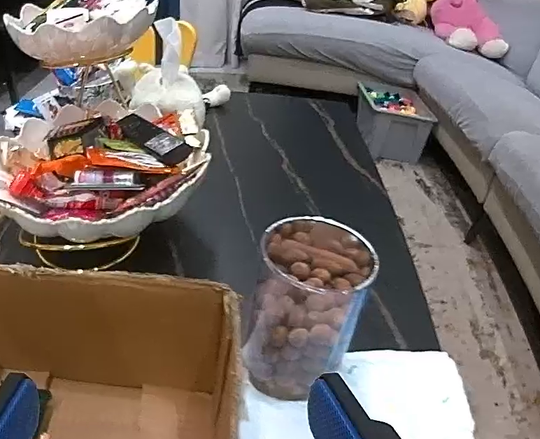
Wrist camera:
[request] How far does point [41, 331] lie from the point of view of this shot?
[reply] 0.301 m
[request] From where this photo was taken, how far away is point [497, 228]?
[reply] 1.148 m
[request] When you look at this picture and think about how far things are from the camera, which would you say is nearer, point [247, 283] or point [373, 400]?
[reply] point [373, 400]
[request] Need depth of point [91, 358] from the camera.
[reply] 0.325 m
